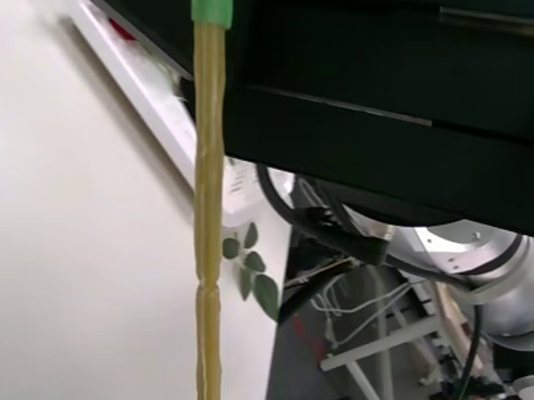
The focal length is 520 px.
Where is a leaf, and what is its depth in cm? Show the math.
Position in the image: (267, 293)
Opposite edges: (265, 275), (265, 314)
Span in pixels = 314 − 275 = 39 px
Actual span ≈ 5.6 cm
Distance from the camera = focal length × actual span ÷ span in pixels = 520 × 5.6 ÷ 39 = 74.7 cm
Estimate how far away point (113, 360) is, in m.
0.430
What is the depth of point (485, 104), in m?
0.114
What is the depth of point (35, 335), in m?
0.375
